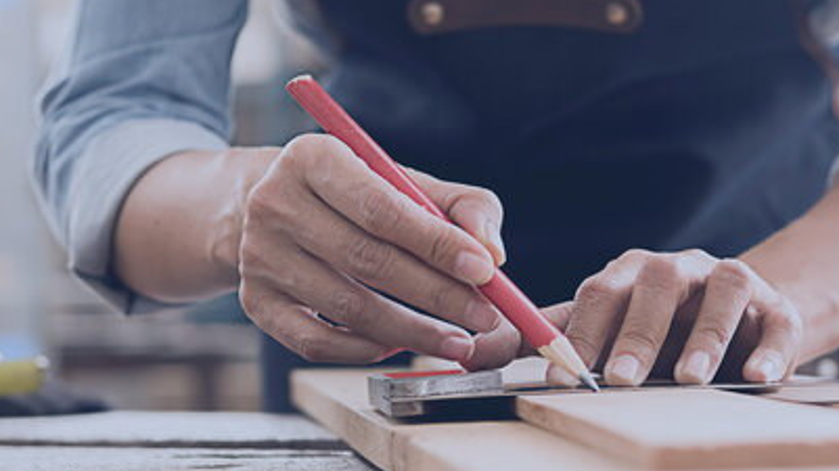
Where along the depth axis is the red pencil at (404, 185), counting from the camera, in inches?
29.0 inches
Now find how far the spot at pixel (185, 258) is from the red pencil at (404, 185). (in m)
0.194 metres
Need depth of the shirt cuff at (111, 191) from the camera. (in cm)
90.3 centimetres
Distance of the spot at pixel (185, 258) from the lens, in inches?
34.9 inches
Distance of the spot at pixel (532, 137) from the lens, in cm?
106.4 centimetres
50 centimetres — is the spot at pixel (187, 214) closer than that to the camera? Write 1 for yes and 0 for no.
0
